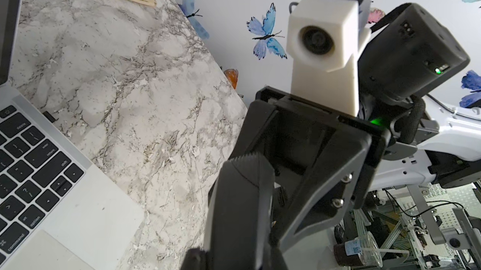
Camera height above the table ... 318 mm
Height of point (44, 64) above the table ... 0 mm
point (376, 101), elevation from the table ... 317 mm
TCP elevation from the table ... 252 mm
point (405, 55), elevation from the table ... 345 mm
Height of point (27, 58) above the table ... 0 mm
